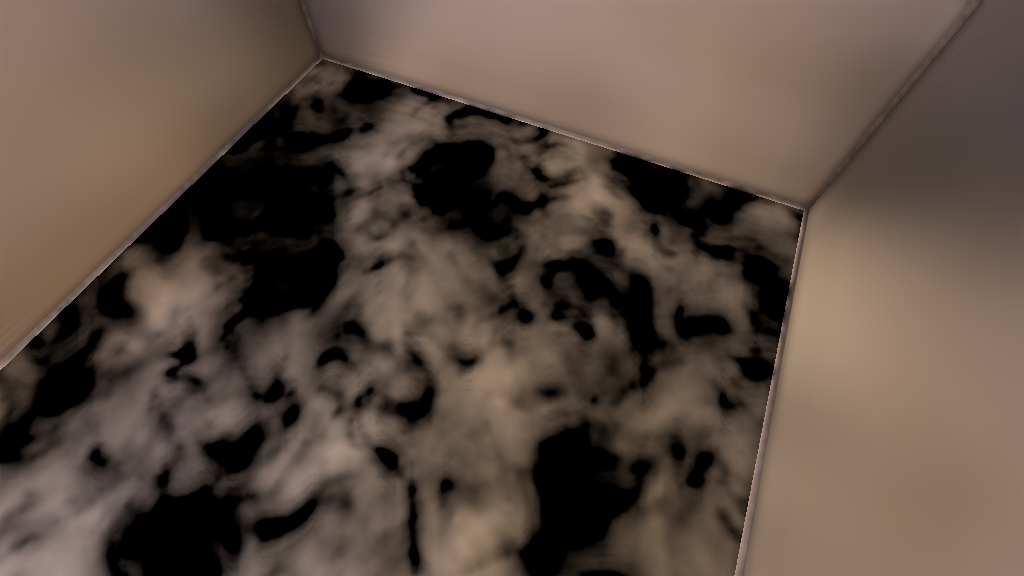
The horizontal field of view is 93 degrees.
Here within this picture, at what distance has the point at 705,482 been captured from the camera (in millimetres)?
172

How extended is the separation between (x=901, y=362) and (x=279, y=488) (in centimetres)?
19.0

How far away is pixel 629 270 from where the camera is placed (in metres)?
0.216

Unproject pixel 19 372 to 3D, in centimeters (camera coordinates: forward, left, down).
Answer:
(19.1, 19.2, 3.3)

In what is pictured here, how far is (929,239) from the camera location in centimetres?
12.7

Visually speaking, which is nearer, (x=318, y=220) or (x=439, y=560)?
(x=439, y=560)

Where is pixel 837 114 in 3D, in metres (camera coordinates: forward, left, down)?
(0.193, -0.129, -0.069)

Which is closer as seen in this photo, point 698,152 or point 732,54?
point 732,54

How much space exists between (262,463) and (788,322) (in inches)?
8.29

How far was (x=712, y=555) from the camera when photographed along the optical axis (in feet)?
0.526

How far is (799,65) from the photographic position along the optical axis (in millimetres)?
185

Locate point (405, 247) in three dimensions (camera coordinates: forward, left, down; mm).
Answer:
(221, 48, -18)

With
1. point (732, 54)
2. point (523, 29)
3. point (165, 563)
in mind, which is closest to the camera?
point (165, 563)

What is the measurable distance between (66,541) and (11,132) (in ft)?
0.460

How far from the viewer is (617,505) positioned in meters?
0.168

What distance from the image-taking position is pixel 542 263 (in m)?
0.217

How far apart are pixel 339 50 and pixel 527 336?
0.205 m

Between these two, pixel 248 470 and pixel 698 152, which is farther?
pixel 698 152

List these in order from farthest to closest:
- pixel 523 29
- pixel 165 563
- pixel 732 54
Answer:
pixel 523 29, pixel 732 54, pixel 165 563

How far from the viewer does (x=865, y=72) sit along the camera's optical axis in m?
0.177

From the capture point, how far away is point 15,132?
170 millimetres

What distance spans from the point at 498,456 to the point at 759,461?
94mm

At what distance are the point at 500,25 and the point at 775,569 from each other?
232 millimetres
